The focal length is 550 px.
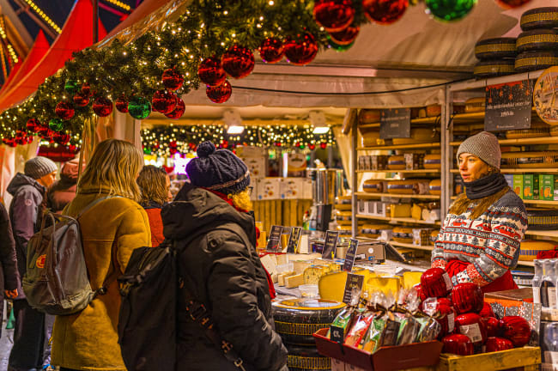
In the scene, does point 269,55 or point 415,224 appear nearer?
point 269,55

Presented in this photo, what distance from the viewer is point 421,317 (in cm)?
198

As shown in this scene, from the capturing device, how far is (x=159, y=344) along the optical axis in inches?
77.5

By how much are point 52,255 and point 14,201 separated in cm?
308

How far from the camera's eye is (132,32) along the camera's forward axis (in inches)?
129

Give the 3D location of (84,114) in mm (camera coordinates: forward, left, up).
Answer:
(4602, 1621, 590)

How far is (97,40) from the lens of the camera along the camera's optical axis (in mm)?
4652

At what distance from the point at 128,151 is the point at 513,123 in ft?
12.3

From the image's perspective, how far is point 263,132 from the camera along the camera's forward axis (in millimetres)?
14945

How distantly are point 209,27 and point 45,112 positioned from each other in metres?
3.32

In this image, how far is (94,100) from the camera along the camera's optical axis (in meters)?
3.90

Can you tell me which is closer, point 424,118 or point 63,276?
point 63,276

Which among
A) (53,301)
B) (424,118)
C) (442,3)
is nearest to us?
(442,3)

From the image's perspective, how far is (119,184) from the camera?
2.73 m

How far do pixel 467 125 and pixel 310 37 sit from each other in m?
4.59

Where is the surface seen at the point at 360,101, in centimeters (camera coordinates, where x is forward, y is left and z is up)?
(571, -85, 87)

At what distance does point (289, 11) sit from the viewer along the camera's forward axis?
1.96m

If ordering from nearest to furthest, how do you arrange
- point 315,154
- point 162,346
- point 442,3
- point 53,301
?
1. point 442,3
2. point 162,346
3. point 53,301
4. point 315,154

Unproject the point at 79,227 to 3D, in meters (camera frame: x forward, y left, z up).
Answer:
(2.62, 0.95, -0.20)

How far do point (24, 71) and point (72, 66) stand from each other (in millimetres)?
3652

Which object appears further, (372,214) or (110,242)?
(372,214)

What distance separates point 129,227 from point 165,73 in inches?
34.4

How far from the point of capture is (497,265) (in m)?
2.86
